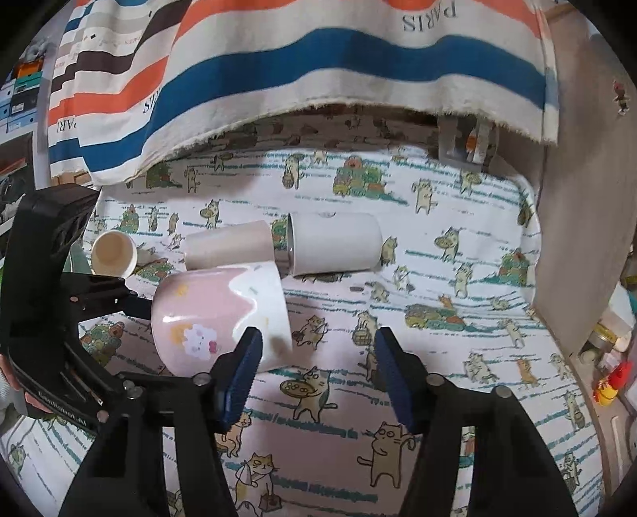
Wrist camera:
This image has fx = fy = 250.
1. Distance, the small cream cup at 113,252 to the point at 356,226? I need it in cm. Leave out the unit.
35.9
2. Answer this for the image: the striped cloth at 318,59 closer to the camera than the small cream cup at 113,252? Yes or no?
yes
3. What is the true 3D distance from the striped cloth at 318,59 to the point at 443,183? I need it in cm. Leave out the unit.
23.8
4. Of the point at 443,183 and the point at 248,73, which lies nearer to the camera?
point at 248,73
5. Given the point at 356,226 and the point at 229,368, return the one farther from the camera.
point at 356,226
